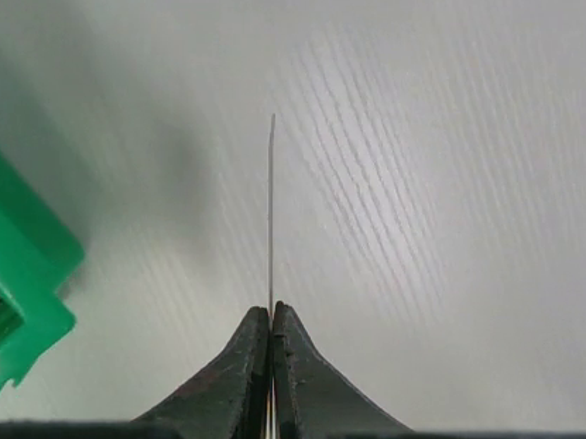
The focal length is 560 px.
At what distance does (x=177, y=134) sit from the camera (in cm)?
22.8

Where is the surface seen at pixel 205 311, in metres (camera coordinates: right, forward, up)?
(-0.039, 0.244, -0.041)

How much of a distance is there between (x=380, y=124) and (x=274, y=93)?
0.155ft

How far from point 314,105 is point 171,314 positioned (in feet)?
0.36

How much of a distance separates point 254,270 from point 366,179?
63 mm

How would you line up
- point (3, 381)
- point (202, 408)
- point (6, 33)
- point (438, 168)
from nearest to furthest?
point (202, 408)
point (3, 381)
point (6, 33)
point (438, 168)

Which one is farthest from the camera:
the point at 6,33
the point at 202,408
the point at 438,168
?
the point at 438,168

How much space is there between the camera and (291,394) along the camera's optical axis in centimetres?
8.6

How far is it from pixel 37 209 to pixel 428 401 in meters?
0.20

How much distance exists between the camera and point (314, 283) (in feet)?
0.82

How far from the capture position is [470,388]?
27.2 cm

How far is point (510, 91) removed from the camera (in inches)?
9.65

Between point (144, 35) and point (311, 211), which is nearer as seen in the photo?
point (144, 35)

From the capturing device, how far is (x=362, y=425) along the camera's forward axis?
0.243 feet

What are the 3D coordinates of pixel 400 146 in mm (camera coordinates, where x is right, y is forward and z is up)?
(47, 243, 32)

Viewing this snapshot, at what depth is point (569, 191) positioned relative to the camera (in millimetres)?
259

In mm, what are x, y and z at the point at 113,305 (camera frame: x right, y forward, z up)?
(-78, 238, -38)

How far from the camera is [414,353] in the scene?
0.864ft

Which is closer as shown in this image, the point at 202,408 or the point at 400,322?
the point at 202,408

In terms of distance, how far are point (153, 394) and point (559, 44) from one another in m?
0.24

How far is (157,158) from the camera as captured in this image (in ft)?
0.75

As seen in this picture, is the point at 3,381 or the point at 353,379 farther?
the point at 353,379
